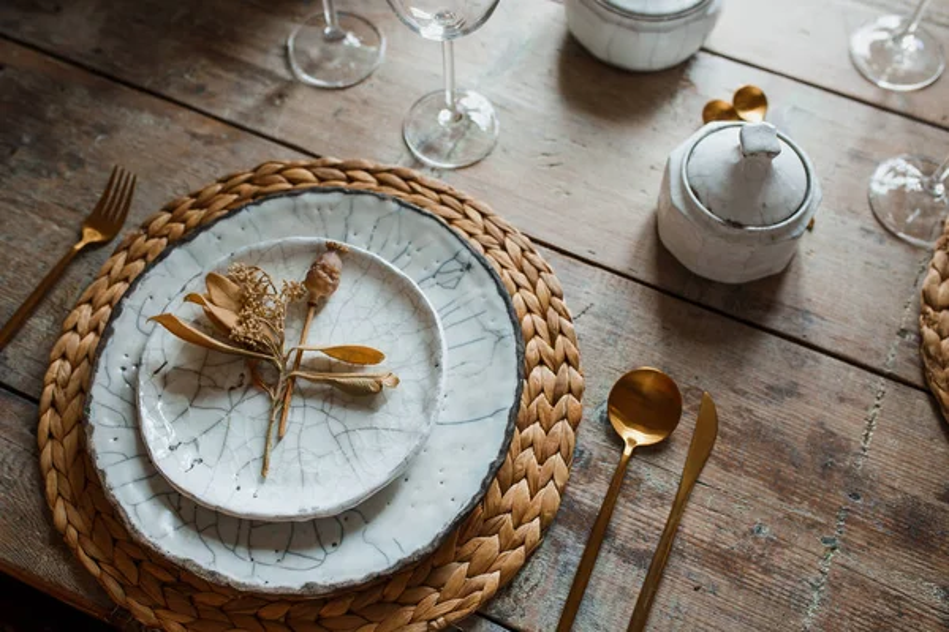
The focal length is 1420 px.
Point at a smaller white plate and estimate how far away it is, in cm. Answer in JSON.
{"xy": [321, 416], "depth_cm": 88.6}
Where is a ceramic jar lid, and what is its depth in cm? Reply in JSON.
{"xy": [747, 176], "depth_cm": 92.9}
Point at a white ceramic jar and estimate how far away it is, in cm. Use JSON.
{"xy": [736, 201], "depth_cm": 93.6}
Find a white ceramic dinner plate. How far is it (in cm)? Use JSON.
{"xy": [400, 500], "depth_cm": 86.8}
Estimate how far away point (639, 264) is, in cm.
101.6
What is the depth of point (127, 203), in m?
1.033
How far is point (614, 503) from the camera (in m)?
0.914
